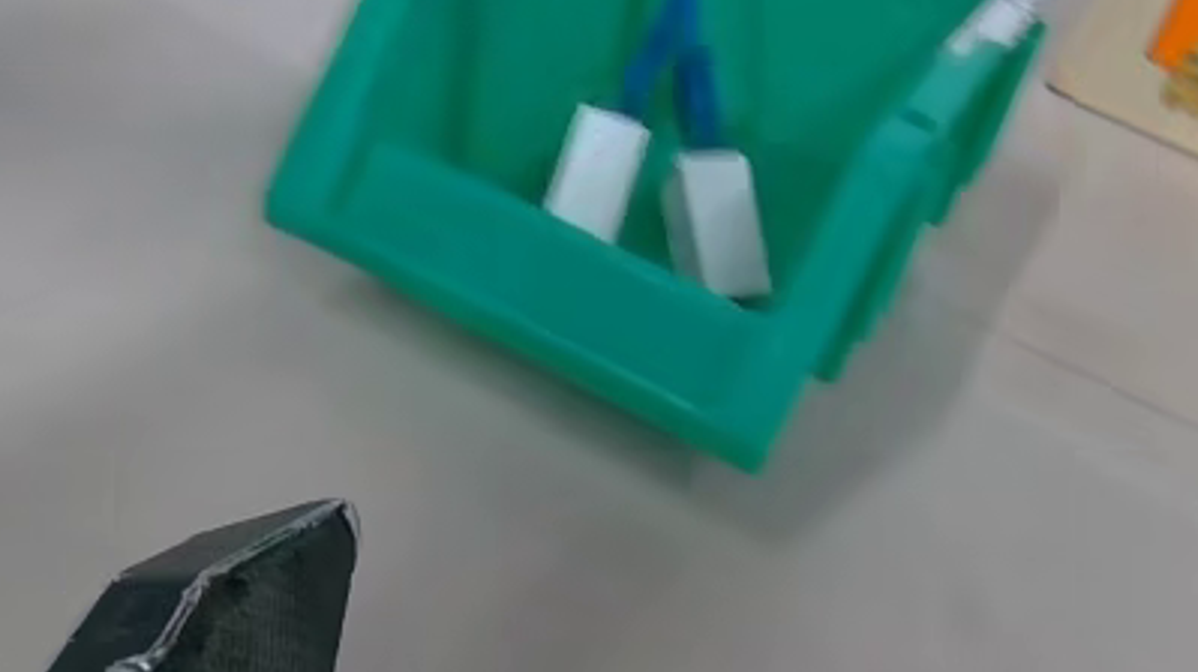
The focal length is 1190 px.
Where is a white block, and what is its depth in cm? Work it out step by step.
Pixel: (599, 175)
Edges: (561, 160), (632, 184)
Size in the image = √((632 − 561)² + (184 − 160)²) = 75 px
Real size ≈ 1.7 cm
Depth = focal length × real size / size in the image = 1190 × 1.7 / 75 = 27.0 cm
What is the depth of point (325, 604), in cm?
9.4
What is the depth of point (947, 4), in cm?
31.9
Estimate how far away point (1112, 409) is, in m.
0.300
